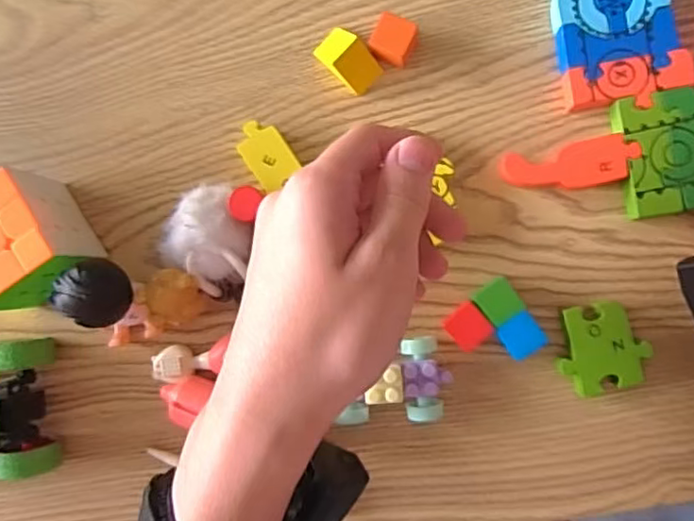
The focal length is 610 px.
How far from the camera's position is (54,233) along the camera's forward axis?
0.324 m

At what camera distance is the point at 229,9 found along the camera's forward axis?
0.364m

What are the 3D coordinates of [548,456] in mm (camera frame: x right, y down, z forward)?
(111, 109, 339)

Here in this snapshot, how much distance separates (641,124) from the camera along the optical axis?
1.054 ft

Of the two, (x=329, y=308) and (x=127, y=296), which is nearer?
(x=329, y=308)

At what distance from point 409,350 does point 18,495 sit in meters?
0.253

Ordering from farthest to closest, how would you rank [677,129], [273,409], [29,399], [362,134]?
[29,399] > [677,129] > [362,134] > [273,409]

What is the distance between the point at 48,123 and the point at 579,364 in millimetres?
341

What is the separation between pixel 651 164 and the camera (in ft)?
1.048

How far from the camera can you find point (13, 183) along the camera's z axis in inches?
12.43

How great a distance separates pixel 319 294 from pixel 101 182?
224 mm

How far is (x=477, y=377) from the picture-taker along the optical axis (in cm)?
34.0

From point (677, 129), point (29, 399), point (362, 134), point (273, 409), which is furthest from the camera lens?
point (29, 399)

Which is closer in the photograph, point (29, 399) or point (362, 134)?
point (362, 134)

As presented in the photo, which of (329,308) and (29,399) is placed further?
(29,399)

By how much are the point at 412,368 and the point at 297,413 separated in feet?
0.435

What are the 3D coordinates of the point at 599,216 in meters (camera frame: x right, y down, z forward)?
(0.139, -0.024, 0.338)

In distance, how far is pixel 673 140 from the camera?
0.319m

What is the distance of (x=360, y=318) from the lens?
0.205 m

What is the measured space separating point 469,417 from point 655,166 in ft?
0.547

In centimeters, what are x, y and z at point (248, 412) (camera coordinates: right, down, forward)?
(-3.3, 5.1, 20.3)

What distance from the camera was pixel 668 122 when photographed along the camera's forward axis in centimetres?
31.9

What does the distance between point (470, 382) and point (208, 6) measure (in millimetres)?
269
